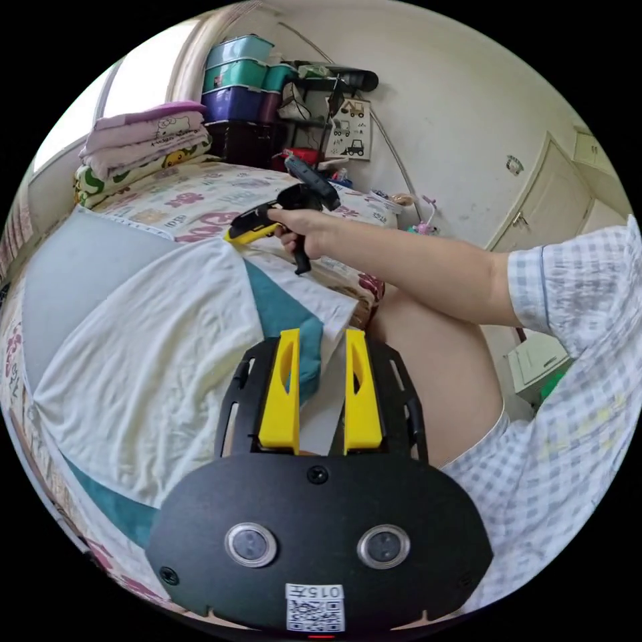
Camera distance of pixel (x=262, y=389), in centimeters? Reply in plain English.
The distance from the camera to pixel (x=262, y=389) is 7.9 cm.
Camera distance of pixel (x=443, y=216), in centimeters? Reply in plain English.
The distance from the camera to pixel (x=443, y=216) is 167.8 cm.
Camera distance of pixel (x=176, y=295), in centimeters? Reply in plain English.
The distance from the camera to pixel (x=176, y=295) is 25.0 cm.
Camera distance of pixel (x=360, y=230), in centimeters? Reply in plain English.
The distance from the camera to pixel (x=360, y=230) is 24.0 cm.
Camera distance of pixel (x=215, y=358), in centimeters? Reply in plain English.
The distance from the camera to pixel (x=215, y=358) is 22.0 cm.
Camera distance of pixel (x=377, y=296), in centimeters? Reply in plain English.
The distance from the camera to pixel (x=377, y=296) is 47.2 cm.
